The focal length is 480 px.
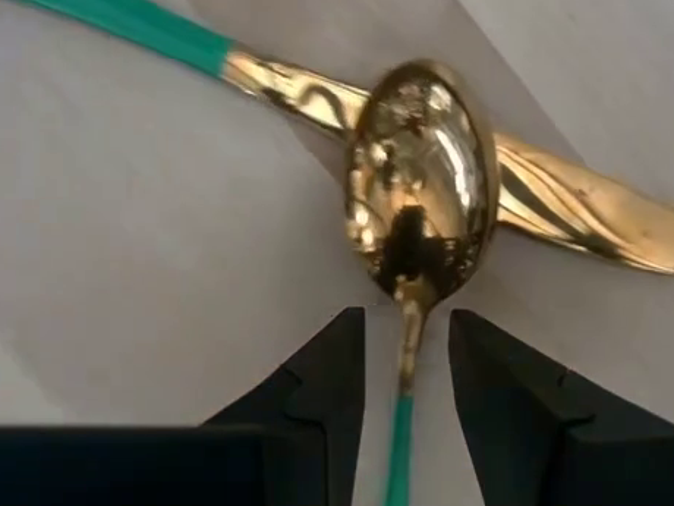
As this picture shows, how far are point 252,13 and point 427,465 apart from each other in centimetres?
12.2

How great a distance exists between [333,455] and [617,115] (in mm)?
103

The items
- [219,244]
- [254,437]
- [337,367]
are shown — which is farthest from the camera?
[219,244]

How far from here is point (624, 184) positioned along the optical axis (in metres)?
0.112

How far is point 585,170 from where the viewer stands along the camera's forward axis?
0.360 feet

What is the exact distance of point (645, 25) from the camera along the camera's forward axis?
0.352 feet

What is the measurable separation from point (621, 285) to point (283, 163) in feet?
0.293

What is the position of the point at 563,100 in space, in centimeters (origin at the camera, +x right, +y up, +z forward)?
(5.4, 3.7, 11.1)

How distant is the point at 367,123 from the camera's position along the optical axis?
4.21 inches

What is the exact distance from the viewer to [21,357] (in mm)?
131

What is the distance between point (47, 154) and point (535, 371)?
0.123m

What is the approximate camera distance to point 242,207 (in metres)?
0.121

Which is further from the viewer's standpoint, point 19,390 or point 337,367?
point 19,390

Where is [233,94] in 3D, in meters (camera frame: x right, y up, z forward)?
(-0.025, 0.039, 0.118)

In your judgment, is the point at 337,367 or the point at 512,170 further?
the point at 512,170

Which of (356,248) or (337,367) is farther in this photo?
(356,248)

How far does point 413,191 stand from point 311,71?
1.50 inches

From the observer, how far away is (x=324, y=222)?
0.393 feet

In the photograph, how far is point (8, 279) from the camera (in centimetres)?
12.9

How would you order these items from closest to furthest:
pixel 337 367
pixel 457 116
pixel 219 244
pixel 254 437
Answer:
pixel 254 437 < pixel 337 367 < pixel 457 116 < pixel 219 244

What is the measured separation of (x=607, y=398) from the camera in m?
0.063

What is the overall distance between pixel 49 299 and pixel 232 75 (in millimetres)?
75

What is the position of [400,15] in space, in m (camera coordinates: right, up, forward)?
(0.015, 0.056, 0.112)
